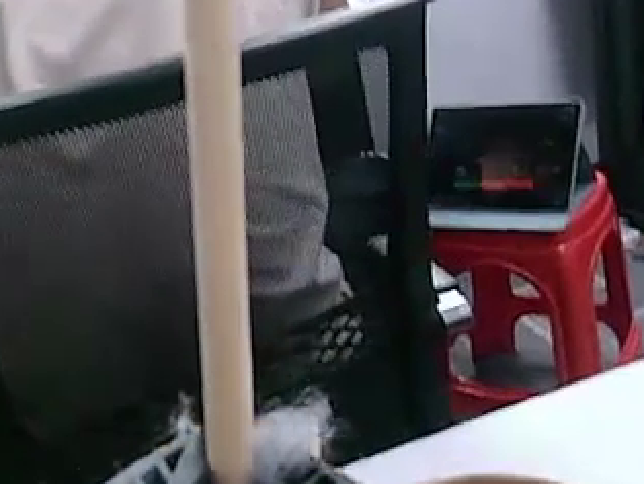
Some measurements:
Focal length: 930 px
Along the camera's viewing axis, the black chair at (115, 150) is 2 ft out.
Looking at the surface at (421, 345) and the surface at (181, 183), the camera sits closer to the surface at (181, 183).
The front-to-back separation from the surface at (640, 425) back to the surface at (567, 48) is 7 ft.
